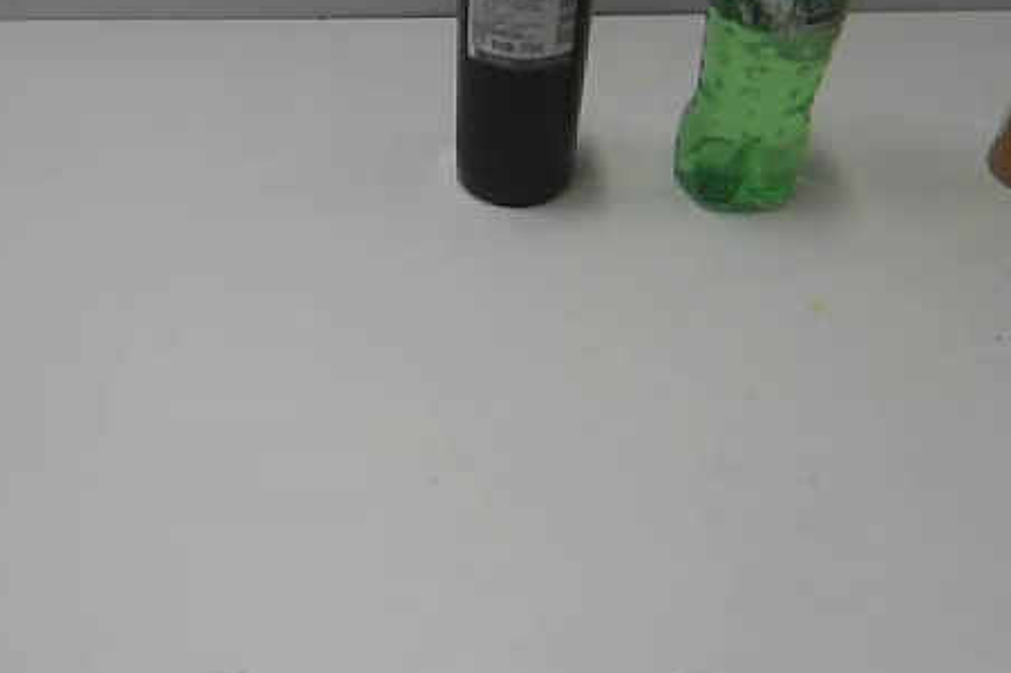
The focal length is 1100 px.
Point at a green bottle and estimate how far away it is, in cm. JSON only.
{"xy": [775, 21], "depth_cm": 46.3}
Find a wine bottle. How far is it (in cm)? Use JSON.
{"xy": [524, 21], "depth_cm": 46.4}
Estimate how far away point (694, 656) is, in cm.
37.4
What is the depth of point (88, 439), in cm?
43.5
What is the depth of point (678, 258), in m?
0.51
